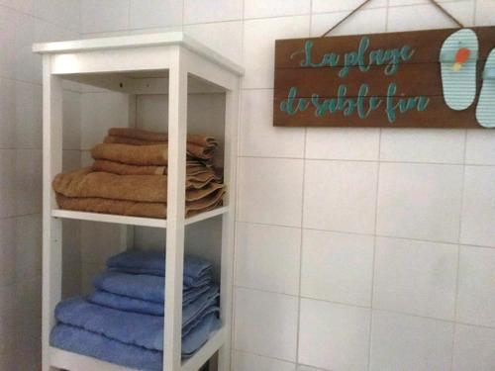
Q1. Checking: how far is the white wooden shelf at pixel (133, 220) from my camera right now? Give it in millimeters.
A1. 1280 millimeters.

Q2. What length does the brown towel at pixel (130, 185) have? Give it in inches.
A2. 15.5 inches.

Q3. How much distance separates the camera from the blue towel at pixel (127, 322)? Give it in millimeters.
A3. 1335 millimeters.

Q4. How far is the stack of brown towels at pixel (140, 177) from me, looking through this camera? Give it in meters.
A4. 1.308 meters.

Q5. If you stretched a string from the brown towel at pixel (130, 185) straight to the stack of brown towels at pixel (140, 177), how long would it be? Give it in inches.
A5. 1.2 inches.

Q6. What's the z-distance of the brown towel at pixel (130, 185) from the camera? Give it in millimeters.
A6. 1291 millimeters.

